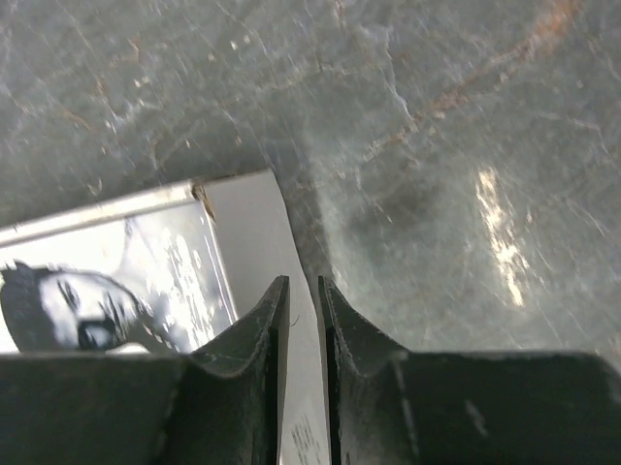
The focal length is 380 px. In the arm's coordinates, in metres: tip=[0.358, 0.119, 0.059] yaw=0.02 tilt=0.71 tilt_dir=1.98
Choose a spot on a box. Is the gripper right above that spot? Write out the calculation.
Box: pixel (121, 275)
Spot straight below the gripper: (334, 254)
Offset right in the image ~ -0.076 m
Offset up in the image ~ 0.002 m
Image right, in the arm's axes = (cos(yaw), sin(yaw)) = (cos(0.02), sin(0.02)) = (1.000, 0.020)
Image up, in the arm's axes = (-sin(yaw), cos(yaw)) = (-0.020, 1.000)
Move = offset right * image right + offset up * image up = -0.076 * (1.000, 0.020) + 0.002 * (-0.020, 1.000) = (-0.076, 0.000) m
Goal = tip + move = (0.358, 0.119) + (-0.076, 0.000) = (0.282, 0.119) m
Length of the move = sqrt((-0.076)**2 + 0.000**2) = 0.076 m
Lined up (within 0.02 m)? 0.076 >= 0.02, so no
